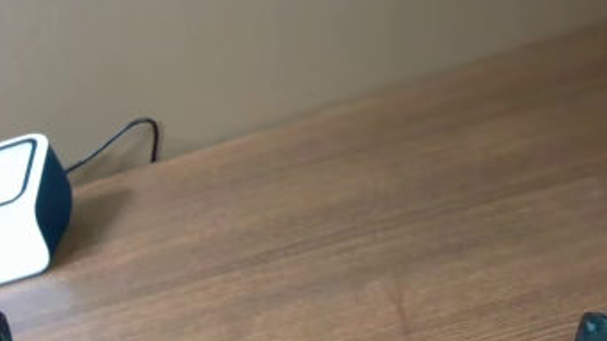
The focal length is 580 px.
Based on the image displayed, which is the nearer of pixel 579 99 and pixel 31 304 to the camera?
pixel 31 304

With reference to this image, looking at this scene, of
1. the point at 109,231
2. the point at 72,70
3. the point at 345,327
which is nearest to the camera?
the point at 345,327

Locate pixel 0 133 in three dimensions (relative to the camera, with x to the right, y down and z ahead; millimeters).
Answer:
(-329, -41, 619)

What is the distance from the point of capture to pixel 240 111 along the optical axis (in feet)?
2.085

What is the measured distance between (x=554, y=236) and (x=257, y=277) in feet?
0.656

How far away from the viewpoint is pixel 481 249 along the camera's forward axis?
1.245 ft

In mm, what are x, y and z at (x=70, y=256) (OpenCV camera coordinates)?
(-209, 76, 520)

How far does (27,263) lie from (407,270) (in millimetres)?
329

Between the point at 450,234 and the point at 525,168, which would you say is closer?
the point at 450,234

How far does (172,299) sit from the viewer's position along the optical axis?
0.426 metres

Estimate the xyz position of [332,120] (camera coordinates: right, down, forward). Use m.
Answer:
(0.031, -0.053, 0.607)

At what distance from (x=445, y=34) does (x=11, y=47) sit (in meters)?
0.453

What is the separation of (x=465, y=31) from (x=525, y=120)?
0.523 feet

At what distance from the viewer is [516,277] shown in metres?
0.350

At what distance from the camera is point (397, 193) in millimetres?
459

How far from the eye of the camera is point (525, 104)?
1.709ft

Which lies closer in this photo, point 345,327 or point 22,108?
point 345,327

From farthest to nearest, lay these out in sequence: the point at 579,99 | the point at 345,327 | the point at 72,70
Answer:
the point at 72,70, the point at 579,99, the point at 345,327

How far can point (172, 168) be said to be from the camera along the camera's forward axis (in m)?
0.613

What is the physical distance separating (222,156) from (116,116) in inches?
5.02

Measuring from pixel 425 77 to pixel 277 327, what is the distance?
36.5 centimetres

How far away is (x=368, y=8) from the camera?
59.3 cm

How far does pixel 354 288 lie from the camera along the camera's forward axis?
384 mm
